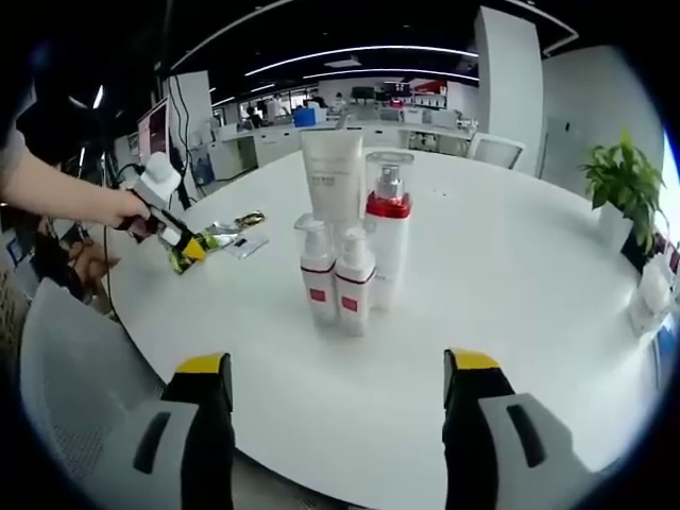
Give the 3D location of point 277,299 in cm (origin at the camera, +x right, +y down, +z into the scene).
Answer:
(-7.6, 5.7, 27.7)

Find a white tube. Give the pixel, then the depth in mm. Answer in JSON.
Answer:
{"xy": [333, 175], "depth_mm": 190}

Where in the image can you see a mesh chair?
(64, 372)

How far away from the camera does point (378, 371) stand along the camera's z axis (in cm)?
19.1

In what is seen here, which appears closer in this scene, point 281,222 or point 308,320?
point 308,320

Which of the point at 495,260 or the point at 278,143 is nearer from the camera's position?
the point at 495,260

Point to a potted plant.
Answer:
[626,191]

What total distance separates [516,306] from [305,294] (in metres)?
0.288

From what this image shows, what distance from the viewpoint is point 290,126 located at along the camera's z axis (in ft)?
8.562

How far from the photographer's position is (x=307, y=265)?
190 mm

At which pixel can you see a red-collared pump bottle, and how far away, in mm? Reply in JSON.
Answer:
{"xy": [390, 239], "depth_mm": 194}

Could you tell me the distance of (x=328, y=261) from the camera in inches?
7.40

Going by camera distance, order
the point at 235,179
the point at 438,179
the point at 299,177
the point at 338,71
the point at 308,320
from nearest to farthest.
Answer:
the point at 308,320 → the point at 438,179 → the point at 299,177 → the point at 235,179 → the point at 338,71

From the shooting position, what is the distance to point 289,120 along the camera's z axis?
344.1 centimetres

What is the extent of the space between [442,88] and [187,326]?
18.397 feet

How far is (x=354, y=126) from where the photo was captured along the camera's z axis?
217.1 cm

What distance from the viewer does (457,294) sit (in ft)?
0.840

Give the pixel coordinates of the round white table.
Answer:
[531,276]

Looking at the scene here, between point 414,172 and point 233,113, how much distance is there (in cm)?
559.8

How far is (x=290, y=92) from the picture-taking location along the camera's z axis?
4295 mm

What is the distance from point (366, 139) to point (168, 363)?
245.6 cm

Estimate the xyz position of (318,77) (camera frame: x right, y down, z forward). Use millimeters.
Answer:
(-451, -4195, 4036)
